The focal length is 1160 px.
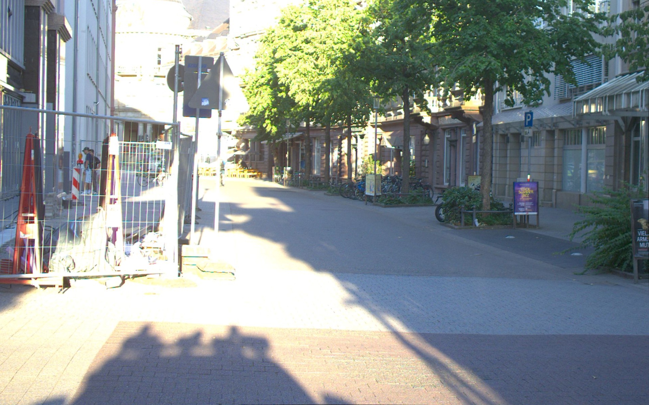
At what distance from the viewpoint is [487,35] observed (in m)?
30.2

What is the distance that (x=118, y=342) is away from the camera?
974 cm

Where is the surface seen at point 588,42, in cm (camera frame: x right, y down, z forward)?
(713, -417, 3104)

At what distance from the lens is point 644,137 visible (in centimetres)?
3554

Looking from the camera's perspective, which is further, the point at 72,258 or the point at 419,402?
the point at 72,258

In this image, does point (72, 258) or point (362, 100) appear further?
point (362, 100)

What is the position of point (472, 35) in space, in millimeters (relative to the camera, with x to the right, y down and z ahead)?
(3971, -4282, 30668)

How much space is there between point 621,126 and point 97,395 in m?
31.5

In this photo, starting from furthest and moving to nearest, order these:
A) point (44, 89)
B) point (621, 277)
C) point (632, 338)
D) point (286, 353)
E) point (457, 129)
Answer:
1. point (457, 129)
2. point (44, 89)
3. point (621, 277)
4. point (632, 338)
5. point (286, 353)

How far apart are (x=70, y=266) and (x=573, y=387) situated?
694 centimetres

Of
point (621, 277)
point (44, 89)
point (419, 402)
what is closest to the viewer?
point (419, 402)

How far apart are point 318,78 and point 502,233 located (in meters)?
31.6

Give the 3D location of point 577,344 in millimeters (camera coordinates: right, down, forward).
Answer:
(2392, 1360, 10855)

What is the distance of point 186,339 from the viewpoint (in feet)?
33.0

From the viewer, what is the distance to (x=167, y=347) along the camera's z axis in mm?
9601

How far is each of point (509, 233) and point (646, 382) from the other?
68.3 feet

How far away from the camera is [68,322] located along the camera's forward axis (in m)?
10.9

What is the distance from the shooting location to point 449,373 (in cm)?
893

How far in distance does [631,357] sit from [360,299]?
15.2 feet

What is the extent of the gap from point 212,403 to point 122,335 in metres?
2.72

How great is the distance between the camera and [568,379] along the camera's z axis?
29.0ft

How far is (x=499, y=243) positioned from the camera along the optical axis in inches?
1036

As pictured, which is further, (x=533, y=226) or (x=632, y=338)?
(x=533, y=226)
